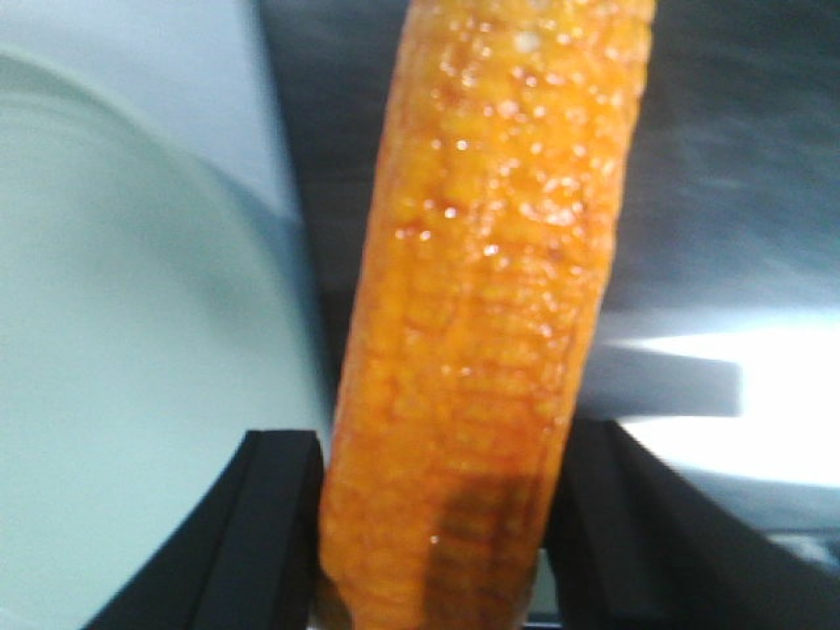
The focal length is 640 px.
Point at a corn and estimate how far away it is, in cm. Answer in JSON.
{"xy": [517, 92], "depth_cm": 8.7}
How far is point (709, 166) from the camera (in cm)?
14.5
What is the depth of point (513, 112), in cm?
8.8
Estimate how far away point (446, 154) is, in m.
0.090
